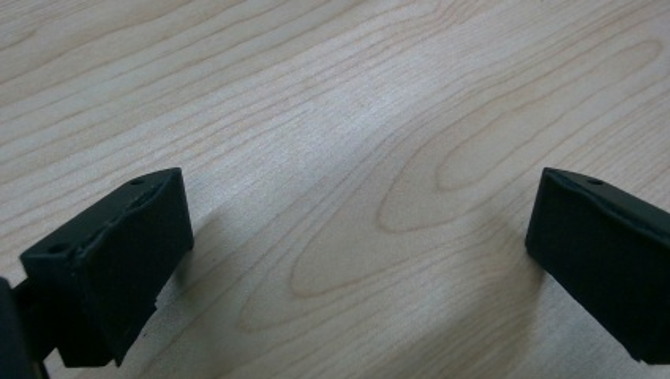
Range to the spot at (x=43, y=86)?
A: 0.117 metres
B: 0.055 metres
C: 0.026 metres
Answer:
A
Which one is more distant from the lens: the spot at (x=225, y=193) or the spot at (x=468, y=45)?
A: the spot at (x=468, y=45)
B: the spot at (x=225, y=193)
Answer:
A
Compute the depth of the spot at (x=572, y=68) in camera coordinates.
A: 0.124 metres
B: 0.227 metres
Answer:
A
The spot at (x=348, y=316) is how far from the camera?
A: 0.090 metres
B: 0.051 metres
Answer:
A
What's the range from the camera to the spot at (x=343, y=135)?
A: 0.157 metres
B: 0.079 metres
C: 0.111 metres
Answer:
C
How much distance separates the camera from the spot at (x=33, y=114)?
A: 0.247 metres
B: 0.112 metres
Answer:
B
